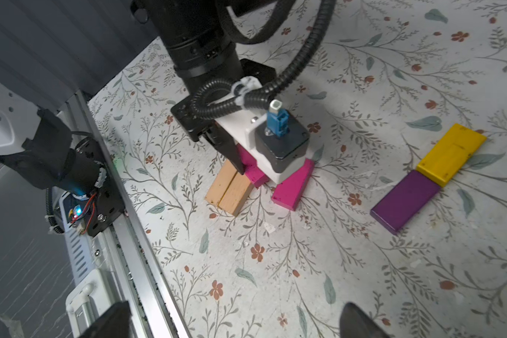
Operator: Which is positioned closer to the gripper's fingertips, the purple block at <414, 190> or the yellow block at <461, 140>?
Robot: The purple block.
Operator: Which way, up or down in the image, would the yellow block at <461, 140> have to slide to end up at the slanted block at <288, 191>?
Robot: Down.
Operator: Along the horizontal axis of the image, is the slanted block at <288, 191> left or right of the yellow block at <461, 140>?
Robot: Left.
